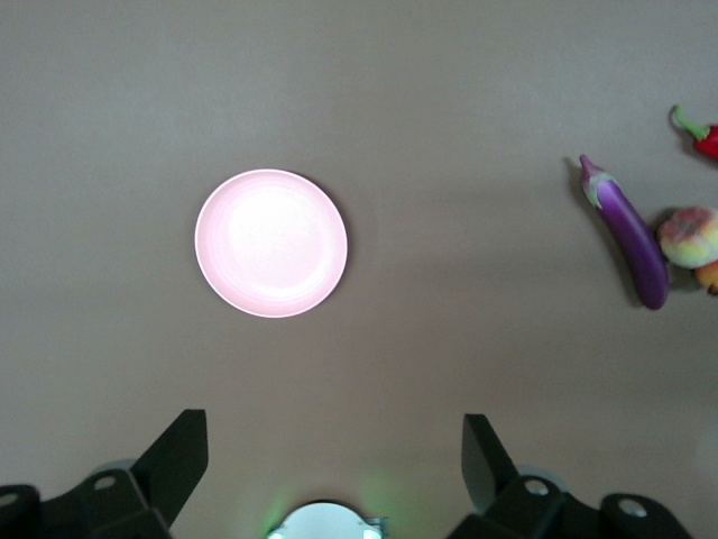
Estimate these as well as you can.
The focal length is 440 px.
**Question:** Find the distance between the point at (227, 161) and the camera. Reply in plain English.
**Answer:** The depth of the point at (227, 161) is 56.0 cm.

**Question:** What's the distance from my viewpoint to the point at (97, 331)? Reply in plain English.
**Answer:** The camera sees the point at (97, 331) at a depth of 61.8 cm.

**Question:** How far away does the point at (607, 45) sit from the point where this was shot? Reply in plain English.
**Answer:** The distance from the camera to the point at (607, 45) comes out to 53.4 cm.

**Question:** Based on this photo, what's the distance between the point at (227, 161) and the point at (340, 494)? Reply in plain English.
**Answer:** The real-world distance between the point at (227, 161) and the point at (340, 494) is approximately 54.9 cm.

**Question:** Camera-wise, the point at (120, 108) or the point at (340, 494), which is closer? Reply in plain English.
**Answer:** In the depth comparison of the point at (120, 108) and the point at (340, 494), the closer one is the point at (120, 108).

